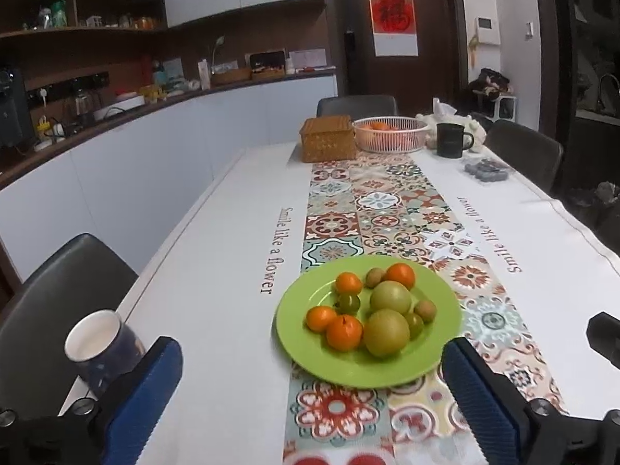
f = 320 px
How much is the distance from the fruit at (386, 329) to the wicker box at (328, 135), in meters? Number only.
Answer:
0.705
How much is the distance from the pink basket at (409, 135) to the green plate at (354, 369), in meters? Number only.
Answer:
0.784
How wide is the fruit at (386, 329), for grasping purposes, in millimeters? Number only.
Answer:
46
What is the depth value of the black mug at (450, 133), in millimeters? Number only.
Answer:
832
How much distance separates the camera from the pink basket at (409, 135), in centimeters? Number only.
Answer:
88.9
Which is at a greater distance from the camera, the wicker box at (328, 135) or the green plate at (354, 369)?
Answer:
wicker box
